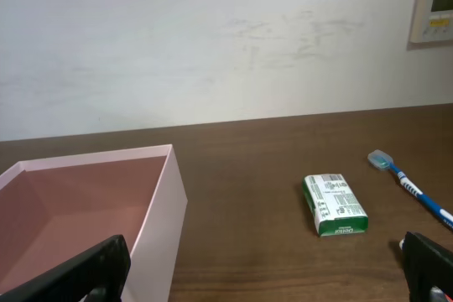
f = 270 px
the packet at (335, 203) → the toothbrush at (424, 200) length	12.0 centimetres
width (the packet at (335, 203))	5.7 centimetres
